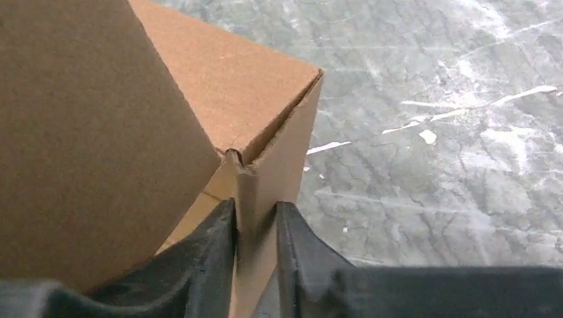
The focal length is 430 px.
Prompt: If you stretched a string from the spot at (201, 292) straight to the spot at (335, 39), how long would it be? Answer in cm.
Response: approximately 19.7 centimetres

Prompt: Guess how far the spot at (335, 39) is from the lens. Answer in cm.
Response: approximately 24.4 centimetres

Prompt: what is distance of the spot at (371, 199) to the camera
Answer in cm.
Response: approximately 20.1 centimetres

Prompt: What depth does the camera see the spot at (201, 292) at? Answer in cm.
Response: approximately 7.5 centimetres

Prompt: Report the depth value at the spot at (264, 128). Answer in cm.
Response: approximately 12.4 centimetres

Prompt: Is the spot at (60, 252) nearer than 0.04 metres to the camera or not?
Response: no

